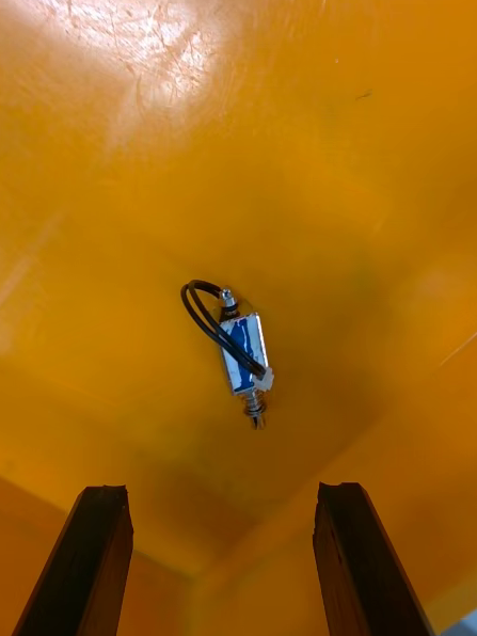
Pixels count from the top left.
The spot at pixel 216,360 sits 16.6 centimetres from the camera.
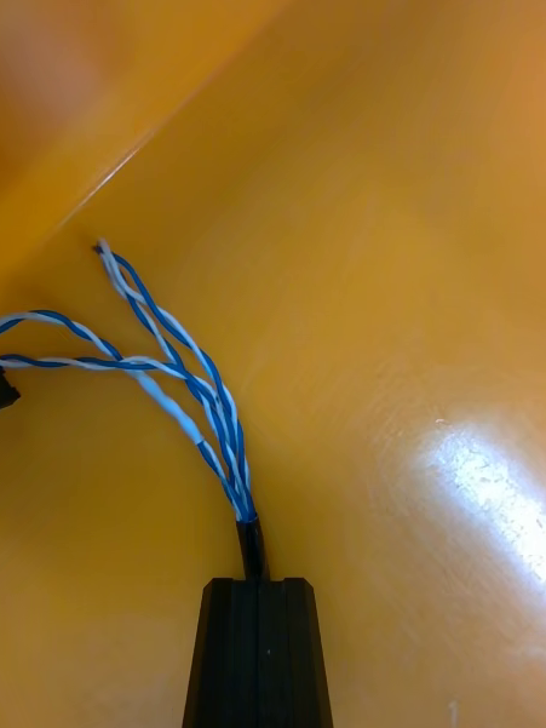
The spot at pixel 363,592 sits 11.0 centimetres from the camera.
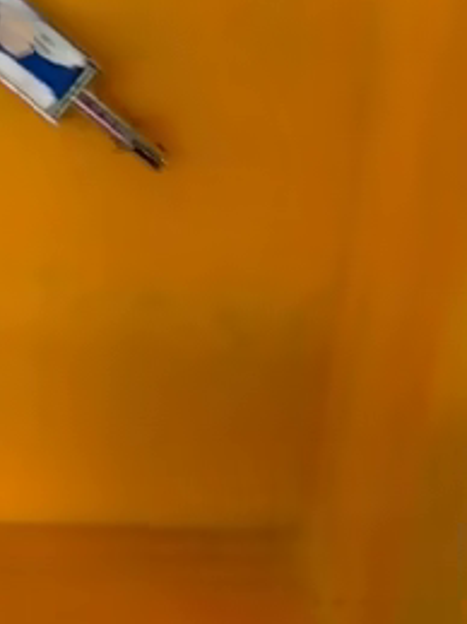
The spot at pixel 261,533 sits 24.6 centimetres from the camera.
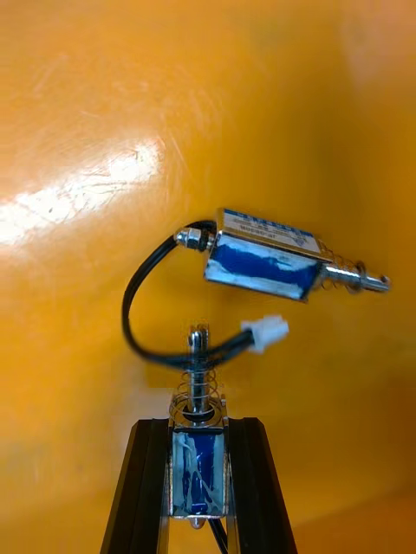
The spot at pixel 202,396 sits 9.5 centimetres from the camera.
